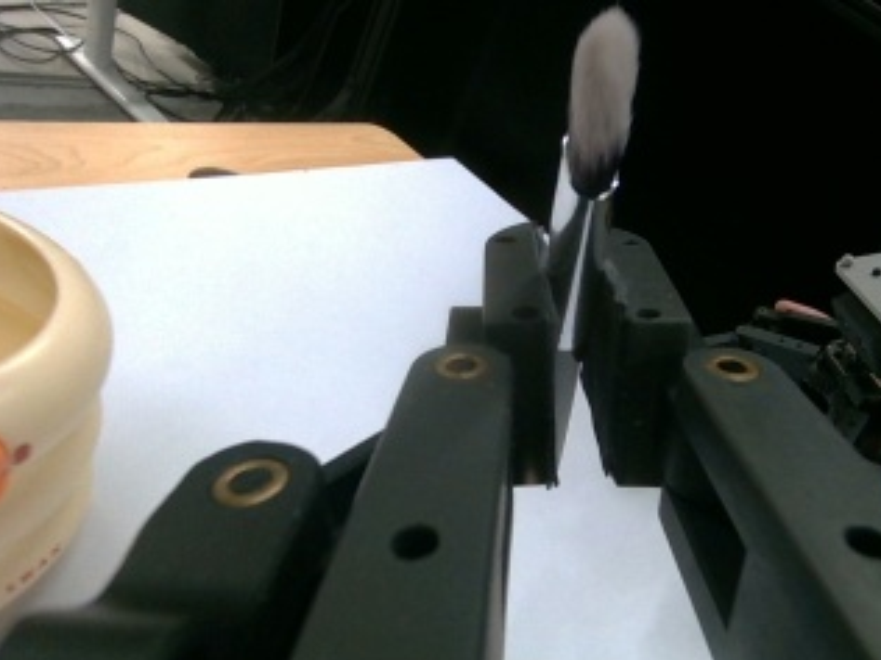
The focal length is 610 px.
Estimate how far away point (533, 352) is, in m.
0.085
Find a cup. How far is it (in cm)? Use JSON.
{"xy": [15, 483], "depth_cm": 15.0}
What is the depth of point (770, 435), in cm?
6.6
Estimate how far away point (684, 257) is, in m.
1.260
